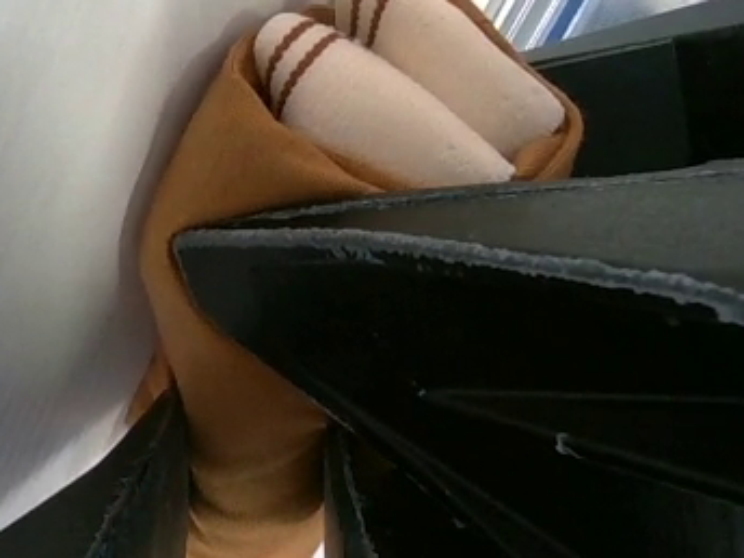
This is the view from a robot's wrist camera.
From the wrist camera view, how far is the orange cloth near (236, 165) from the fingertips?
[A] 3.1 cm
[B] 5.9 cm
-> [B]
